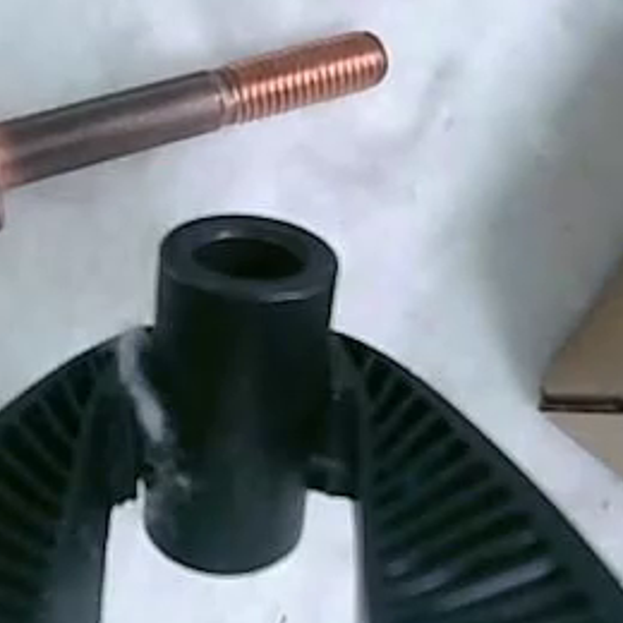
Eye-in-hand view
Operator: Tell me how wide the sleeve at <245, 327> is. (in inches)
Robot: 0.9 in.
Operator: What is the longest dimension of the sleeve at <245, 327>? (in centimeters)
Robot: 4.1 cm.
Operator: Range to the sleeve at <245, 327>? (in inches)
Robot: 4.3 in.
